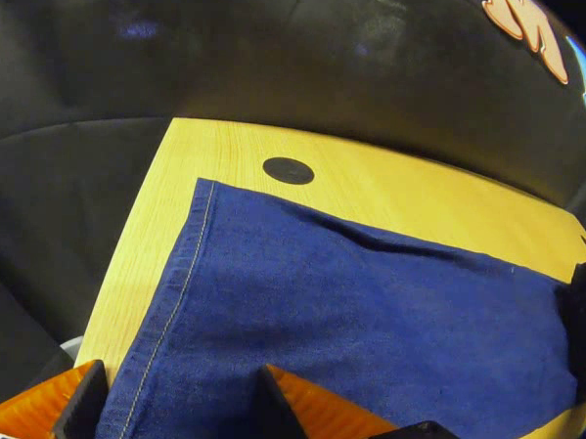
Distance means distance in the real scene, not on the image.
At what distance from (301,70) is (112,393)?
0.42m

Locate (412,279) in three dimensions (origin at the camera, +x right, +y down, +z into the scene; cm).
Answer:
(9.4, 4.7, 22.4)

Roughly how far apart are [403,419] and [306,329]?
0.09 m

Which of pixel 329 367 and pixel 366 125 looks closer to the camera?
pixel 329 367

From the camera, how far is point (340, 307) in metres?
0.19

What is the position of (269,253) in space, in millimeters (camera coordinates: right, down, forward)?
(-15, 26, 208)

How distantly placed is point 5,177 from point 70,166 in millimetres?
104

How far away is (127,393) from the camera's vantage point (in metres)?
0.10

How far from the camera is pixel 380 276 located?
0.22 meters

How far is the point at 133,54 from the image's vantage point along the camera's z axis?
305 mm

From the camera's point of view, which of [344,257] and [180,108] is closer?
[344,257]

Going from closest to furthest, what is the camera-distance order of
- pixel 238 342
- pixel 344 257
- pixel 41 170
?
1. pixel 238 342
2. pixel 344 257
3. pixel 41 170

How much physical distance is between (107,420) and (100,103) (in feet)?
1.36

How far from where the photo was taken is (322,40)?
337 mm

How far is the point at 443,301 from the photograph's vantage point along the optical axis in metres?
0.21

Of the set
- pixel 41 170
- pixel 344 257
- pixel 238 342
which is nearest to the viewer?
pixel 238 342

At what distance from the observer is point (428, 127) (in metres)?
0.44

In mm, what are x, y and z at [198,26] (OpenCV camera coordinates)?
(-86, -268, 300)

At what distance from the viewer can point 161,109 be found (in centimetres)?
37.7

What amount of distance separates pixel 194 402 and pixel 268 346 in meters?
0.05

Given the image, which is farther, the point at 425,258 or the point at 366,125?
the point at 366,125

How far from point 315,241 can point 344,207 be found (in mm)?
96

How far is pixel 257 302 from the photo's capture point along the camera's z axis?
0.569 feet
